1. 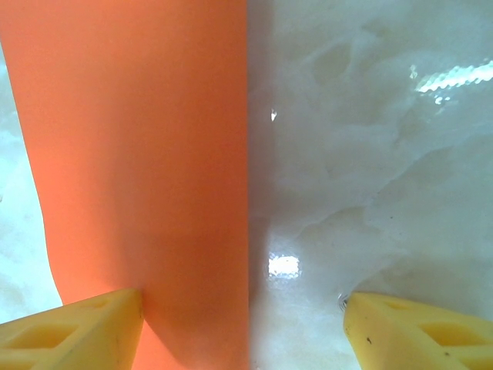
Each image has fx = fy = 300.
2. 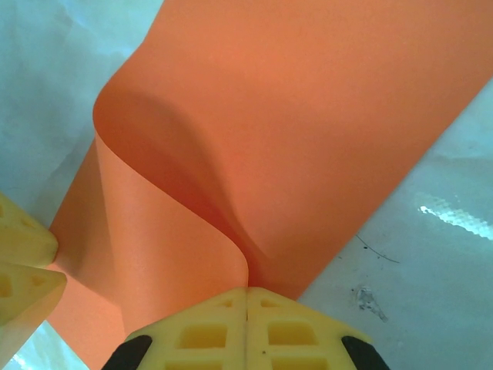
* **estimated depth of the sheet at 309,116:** 0.089 m
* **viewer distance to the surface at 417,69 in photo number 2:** 0.080 m
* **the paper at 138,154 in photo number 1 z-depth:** 0.087 m
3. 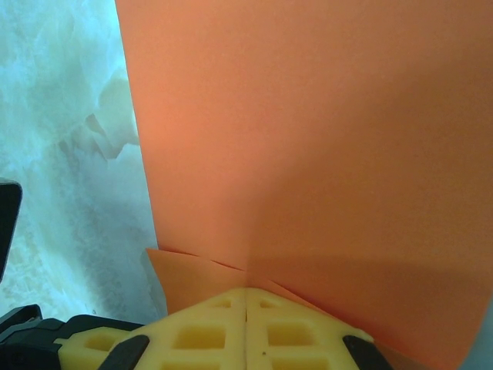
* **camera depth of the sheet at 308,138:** 0.067 m
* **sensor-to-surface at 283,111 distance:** 0.069 m
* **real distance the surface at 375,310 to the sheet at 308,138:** 0.041 m
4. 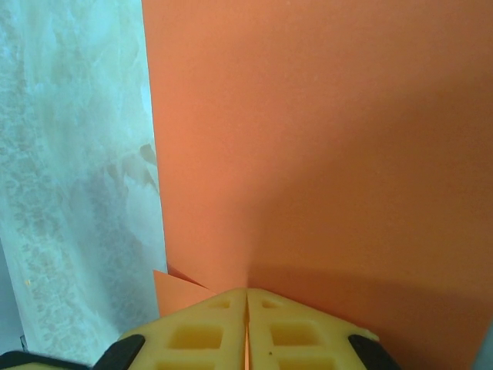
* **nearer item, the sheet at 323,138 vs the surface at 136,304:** The sheet at 323,138
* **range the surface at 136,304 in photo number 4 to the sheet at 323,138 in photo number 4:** 0.136 m
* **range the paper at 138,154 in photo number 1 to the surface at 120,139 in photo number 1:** 0.007 m
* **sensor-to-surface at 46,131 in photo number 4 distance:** 0.204 m
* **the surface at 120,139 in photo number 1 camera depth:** 0.088 m
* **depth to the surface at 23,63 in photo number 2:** 0.124 m
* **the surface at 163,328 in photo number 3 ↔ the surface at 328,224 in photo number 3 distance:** 0.044 m
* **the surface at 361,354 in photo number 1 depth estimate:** 0.088 m
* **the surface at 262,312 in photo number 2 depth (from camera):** 0.073 m
